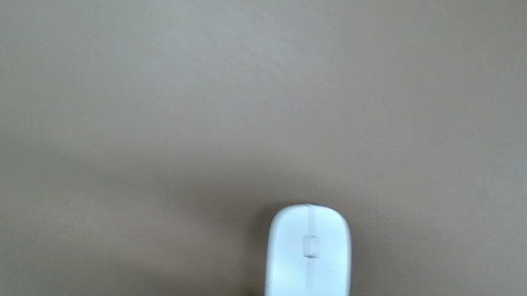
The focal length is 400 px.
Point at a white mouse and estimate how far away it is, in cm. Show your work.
Pixel: (308, 249)
Edges: (266, 274), (349, 279)
Apparent size = √((349 − 266)² + (279 − 274)²) = 83 px
True size ≈ 6.1 cm
Distance from the camera = focal length × true size / apparent size = 400 × 6.1 / 83 = 29.4 cm
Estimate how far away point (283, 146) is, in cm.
28.8
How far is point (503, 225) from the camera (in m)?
0.309
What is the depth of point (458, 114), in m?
0.291
